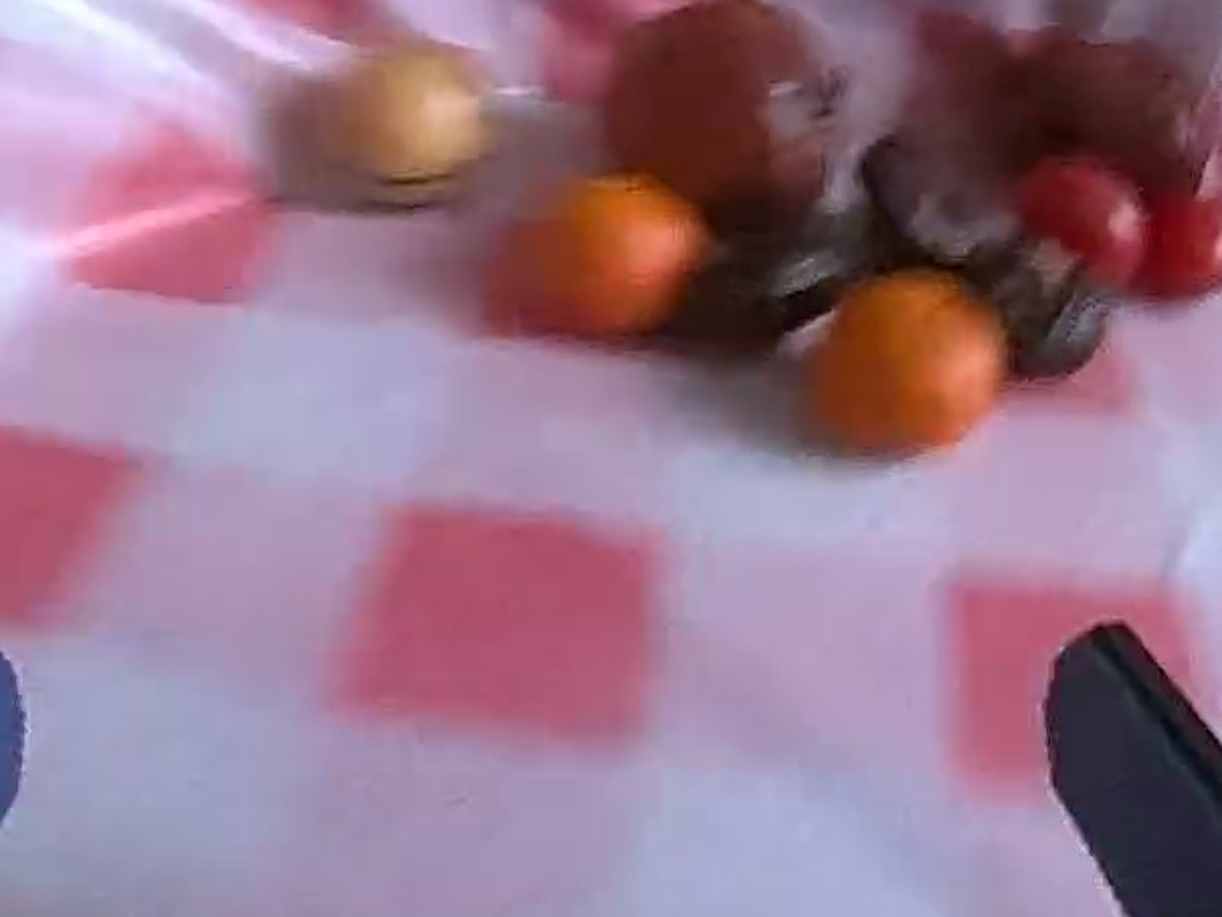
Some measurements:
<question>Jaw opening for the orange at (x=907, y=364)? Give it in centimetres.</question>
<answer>4.2 cm</answer>
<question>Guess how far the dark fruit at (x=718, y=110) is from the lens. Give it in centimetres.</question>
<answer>27.7 cm</answer>
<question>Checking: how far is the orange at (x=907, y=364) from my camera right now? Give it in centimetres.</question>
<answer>24.3 cm</answer>
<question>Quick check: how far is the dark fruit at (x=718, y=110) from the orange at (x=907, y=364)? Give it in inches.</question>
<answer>2.9 in</answer>
